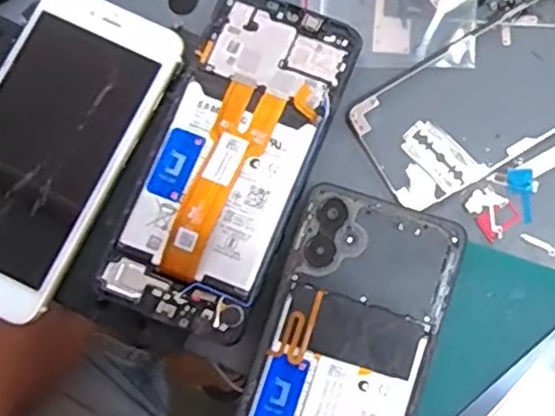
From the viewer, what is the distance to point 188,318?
30.9cm

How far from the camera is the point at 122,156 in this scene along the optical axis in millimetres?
327

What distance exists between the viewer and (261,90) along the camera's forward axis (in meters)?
0.318

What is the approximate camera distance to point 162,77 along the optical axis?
12.92 inches

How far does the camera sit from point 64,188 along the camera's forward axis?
330 millimetres

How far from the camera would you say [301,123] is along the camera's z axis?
31.2cm

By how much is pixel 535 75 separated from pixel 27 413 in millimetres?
443

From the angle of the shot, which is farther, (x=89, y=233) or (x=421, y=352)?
(x=89, y=233)

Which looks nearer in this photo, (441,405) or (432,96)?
(441,405)

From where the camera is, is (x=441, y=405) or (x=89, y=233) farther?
(x=89, y=233)

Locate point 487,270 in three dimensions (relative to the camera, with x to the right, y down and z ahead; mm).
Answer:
(98, 29, 289)

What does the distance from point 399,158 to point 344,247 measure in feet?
0.195

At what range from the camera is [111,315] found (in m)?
0.323

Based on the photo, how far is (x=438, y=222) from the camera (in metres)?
0.290

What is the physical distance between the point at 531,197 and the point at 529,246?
0.082 feet

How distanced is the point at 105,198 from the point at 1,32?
0.347ft

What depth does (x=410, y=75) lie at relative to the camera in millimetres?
321

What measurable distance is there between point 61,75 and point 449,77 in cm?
19.4

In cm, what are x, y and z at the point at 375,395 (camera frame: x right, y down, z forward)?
(4.5, 8.4, 28.4)

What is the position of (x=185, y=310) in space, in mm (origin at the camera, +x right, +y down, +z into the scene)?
(-40, 48, 310)

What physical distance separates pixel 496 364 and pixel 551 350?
2.6cm
